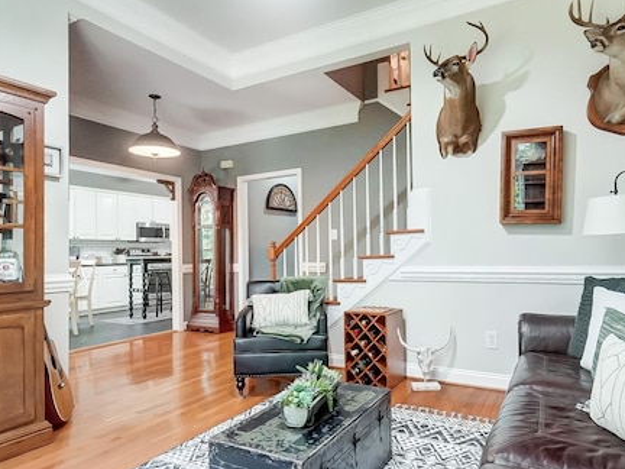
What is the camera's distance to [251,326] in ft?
10.3

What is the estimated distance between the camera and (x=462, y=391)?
292 centimetres

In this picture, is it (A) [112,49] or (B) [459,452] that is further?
(A) [112,49]

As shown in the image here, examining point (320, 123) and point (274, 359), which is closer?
point (274, 359)

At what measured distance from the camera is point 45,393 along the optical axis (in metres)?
2.52

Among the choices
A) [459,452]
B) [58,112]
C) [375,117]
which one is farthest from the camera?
[375,117]

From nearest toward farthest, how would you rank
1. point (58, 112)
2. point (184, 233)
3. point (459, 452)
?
1. point (459, 452)
2. point (58, 112)
3. point (184, 233)

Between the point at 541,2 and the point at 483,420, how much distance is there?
2.88 m

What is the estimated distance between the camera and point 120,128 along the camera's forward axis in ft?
17.2

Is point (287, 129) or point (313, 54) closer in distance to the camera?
point (313, 54)

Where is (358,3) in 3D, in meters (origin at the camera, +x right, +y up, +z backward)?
(0.38, 1.86, -3.34)

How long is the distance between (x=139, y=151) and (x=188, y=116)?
41.8 inches

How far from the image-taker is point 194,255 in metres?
5.86

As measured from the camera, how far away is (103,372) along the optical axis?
370 centimetres

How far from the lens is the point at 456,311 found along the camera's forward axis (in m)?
3.09

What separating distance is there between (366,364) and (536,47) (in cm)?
264

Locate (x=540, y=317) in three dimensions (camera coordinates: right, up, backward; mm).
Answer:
(1350, -492, -2307)

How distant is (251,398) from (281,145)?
3394 millimetres

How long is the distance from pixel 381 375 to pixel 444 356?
1.75 ft

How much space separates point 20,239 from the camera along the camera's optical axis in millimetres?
2354

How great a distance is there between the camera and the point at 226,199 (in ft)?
18.7

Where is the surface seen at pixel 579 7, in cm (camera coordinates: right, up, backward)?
(163, 137, -241)

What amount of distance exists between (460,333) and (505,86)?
189 centimetres
